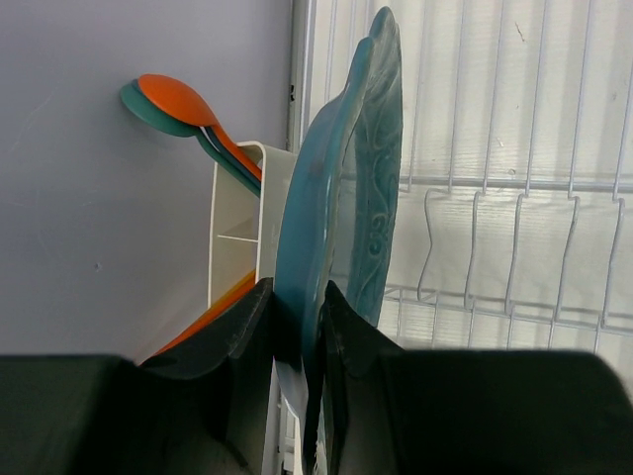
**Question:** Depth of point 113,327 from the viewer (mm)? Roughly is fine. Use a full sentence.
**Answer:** Along the camera's viewing axis, point 113,327 is 226 mm out.

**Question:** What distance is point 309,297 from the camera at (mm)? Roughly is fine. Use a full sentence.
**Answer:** From the viewpoint of this photo, point 309,297 is 113 mm away.

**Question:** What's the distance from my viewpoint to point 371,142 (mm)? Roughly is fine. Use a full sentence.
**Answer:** Point 371,142 has a depth from the camera of 168 mm.

